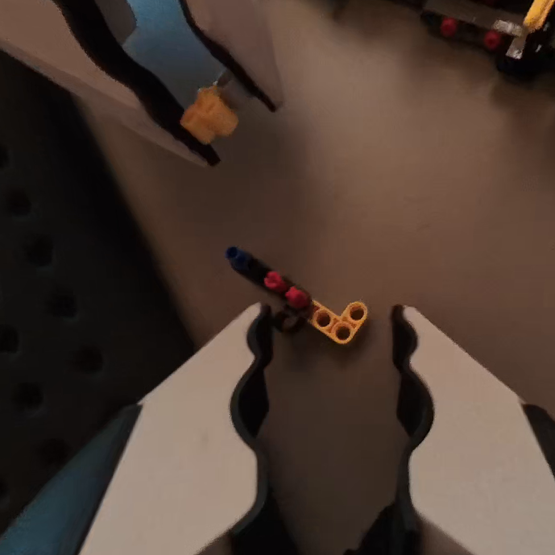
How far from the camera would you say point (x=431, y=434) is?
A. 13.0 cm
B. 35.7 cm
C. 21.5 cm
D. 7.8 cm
D. 7.8 cm

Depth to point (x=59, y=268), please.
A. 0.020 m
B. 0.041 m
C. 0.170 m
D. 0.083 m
C. 0.170 m

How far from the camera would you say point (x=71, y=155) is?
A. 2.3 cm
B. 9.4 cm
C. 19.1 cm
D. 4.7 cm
C. 19.1 cm

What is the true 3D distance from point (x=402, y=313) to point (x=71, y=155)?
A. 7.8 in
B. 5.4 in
B. 5.4 in

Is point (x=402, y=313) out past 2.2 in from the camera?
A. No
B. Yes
B. Yes

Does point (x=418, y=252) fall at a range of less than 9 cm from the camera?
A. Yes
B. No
B. No

